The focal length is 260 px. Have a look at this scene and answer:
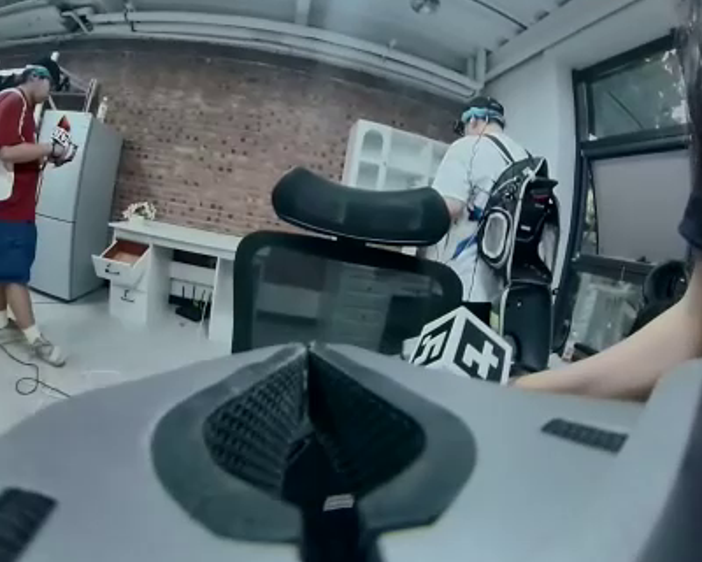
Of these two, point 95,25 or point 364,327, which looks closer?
point 364,327

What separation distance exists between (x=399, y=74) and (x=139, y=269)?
9.015 feet

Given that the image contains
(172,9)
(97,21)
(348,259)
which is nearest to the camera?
(348,259)

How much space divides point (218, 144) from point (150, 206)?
2.702 ft

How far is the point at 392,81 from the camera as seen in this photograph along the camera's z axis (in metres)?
2.164

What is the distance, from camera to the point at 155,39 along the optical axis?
140.0cm

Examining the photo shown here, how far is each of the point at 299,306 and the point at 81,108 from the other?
9.740ft

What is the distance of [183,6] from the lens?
1.291 m

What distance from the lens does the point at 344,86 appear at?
206.4cm

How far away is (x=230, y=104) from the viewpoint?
1.834 meters

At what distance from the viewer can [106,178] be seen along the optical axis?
1.539m

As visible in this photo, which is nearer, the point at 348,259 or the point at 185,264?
the point at 348,259

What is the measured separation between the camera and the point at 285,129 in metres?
2.037

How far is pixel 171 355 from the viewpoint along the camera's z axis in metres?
1.514

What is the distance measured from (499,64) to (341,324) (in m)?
2.711

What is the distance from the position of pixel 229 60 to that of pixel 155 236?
176.3 cm

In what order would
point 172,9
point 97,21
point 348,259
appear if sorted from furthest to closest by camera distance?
point 172,9 → point 97,21 → point 348,259

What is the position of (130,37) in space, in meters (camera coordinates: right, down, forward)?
(-2.090, -2.273, 1.292)

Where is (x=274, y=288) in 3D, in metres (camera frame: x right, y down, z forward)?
(-0.177, 0.022, 0.610)

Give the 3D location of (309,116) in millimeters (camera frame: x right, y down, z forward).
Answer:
(-338, -1474, 2063)

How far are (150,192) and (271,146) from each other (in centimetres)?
121.2

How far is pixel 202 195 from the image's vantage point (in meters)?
2.005

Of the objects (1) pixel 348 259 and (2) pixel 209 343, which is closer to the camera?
(1) pixel 348 259
